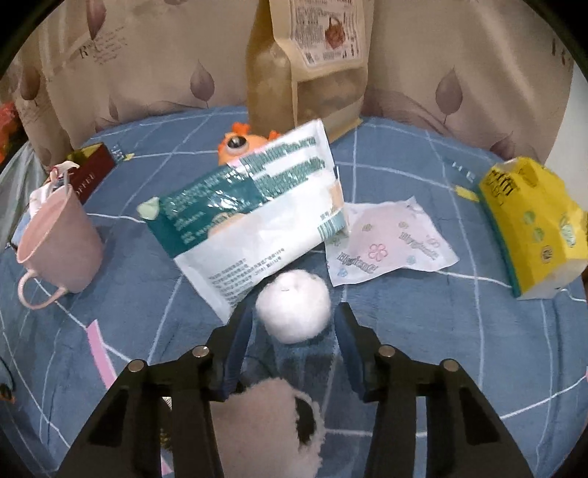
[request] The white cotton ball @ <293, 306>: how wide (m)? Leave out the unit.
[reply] 0.04
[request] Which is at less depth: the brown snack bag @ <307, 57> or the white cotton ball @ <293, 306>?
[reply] white cotton ball
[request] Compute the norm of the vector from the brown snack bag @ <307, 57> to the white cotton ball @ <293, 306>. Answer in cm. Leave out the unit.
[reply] 21
